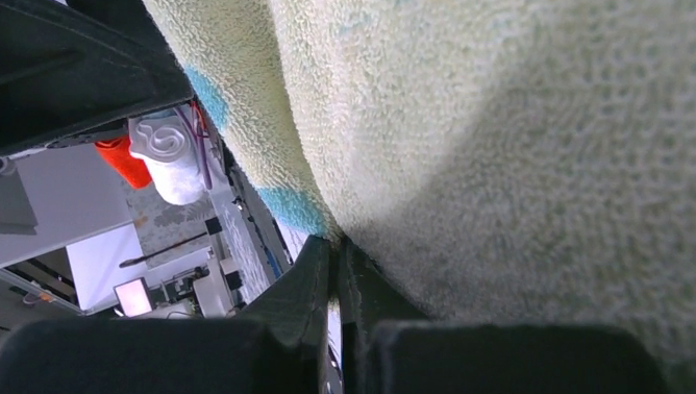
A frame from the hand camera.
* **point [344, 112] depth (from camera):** 10 cm.
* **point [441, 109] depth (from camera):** 7 cm.
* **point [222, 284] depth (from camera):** 101 cm.
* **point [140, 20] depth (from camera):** 21 cm.
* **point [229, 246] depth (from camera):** 80 cm.
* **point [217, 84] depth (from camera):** 12 cm.
